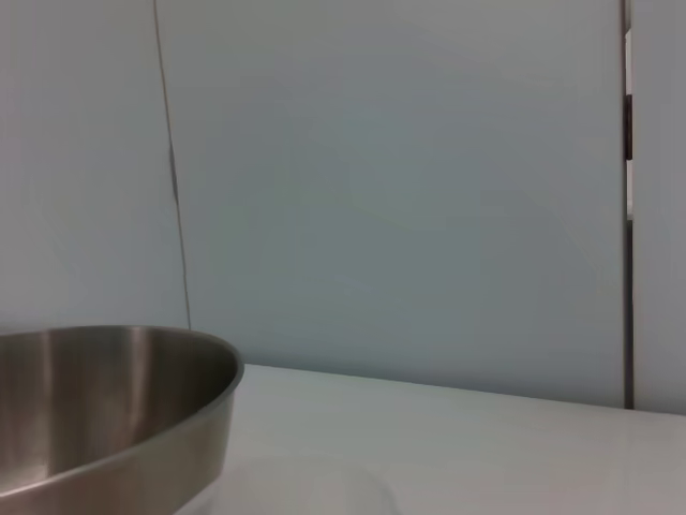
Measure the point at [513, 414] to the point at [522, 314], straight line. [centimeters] about 7.5 cm
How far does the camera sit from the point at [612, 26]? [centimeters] about 42.3 cm
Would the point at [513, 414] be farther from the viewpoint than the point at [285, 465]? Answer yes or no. yes
